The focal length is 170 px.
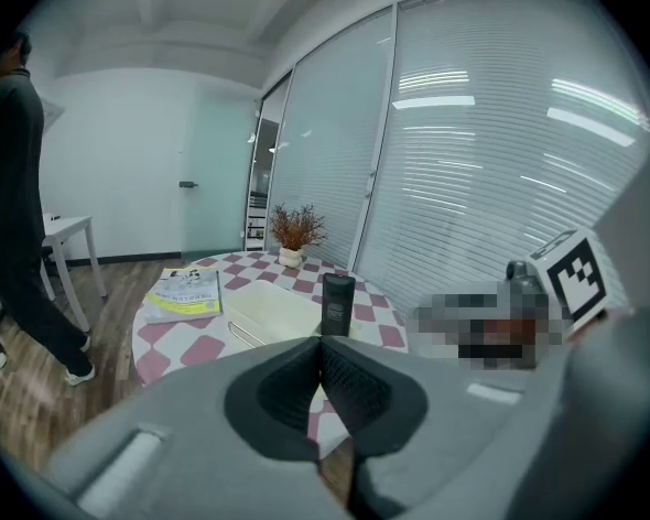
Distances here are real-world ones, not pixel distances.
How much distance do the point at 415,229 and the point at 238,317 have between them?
632 millimetres

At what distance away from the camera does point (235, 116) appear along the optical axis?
1.627 m

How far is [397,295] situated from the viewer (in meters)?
0.668

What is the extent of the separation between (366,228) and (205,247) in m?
2.294

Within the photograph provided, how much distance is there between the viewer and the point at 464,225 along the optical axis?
0.455 m

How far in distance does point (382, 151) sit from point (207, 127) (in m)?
2.276

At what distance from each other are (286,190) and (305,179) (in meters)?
0.253

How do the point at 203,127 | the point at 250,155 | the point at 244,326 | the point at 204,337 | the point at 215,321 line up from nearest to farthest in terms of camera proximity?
the point at 244,326, the point at 204,337, the point at 215,321, the point at 203,127, the point at 250,155

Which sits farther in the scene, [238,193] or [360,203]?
[238,193]

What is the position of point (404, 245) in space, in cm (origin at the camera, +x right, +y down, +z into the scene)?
(31.8, -5.9, 62.5)

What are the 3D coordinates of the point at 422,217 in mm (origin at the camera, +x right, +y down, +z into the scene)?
(363, -157, 560)

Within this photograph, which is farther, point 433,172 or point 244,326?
point 433,172

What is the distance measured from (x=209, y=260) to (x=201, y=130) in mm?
2110

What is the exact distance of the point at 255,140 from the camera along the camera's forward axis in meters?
1.921

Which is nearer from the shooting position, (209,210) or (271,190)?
(271,190)

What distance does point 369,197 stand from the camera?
27.17 inches

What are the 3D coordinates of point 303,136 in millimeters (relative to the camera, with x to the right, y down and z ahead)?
(-150, -892, 1024)

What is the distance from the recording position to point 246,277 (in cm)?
56.4

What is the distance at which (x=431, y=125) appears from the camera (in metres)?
0.464

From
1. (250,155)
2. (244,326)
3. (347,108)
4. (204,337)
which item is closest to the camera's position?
(244,326)

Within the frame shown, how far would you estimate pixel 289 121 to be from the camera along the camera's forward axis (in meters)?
1.160

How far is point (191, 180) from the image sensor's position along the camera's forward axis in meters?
1.630

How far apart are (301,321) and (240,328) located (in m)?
0.130
